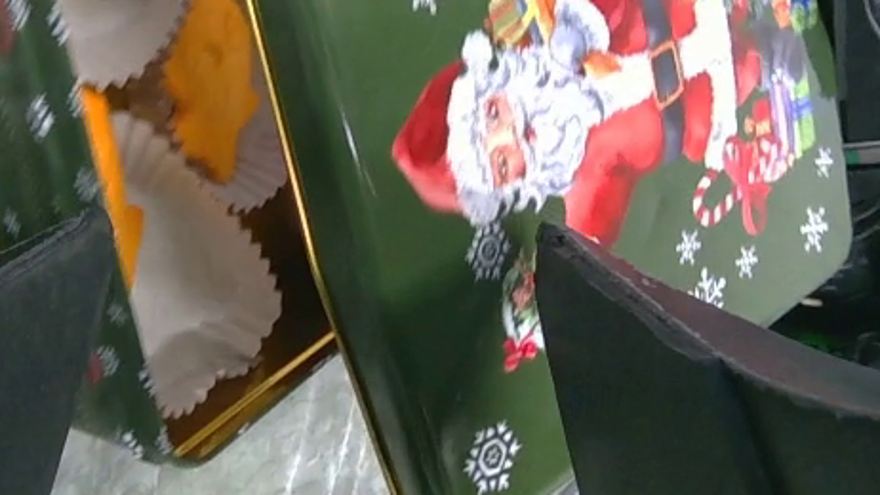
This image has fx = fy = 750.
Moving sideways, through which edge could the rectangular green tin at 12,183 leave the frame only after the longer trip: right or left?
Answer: Right
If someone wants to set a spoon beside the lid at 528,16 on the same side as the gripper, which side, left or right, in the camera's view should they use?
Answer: Left
